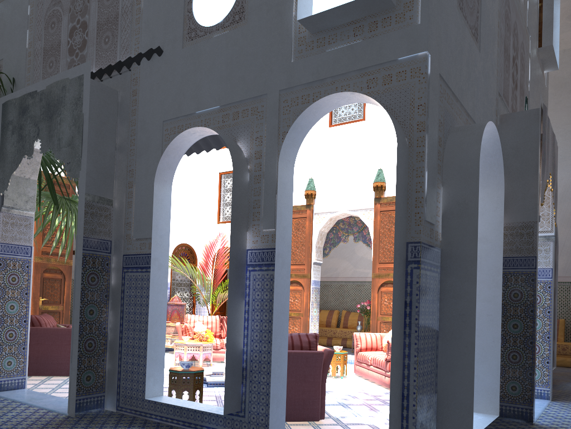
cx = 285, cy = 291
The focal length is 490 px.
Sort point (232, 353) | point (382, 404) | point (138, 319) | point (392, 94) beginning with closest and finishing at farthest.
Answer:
point (392, 94) → point (232, 353) → point (138, 319) → point (382, 404)

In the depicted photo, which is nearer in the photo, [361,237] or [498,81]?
[498,81]

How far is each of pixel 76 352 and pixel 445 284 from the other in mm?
2371

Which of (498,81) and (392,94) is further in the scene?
(498,81)

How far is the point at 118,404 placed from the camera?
3.43 meters

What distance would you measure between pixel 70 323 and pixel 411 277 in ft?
28.2

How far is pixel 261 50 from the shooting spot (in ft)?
9.27

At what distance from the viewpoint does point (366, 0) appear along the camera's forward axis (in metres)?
2.34

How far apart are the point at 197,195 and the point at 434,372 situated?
729 cm

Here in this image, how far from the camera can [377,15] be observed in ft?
7.98

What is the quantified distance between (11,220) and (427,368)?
3500 millimetres

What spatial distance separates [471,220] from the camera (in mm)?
2433

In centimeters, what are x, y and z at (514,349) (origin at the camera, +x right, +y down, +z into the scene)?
(171, 43, 363)

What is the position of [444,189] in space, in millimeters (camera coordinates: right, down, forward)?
(817, -525, 2514)

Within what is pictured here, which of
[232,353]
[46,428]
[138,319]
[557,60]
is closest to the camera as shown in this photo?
[232,353]

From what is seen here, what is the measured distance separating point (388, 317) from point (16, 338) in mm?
4860

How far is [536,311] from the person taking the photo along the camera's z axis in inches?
139

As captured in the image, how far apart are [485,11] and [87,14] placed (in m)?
2.95

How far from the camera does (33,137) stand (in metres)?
3.66

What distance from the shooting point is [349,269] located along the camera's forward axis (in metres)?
10.2

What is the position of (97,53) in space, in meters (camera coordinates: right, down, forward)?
(-1.44, -1.82, 3.74)

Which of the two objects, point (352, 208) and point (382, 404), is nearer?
point (382, 404)

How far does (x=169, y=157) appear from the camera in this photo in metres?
3.10
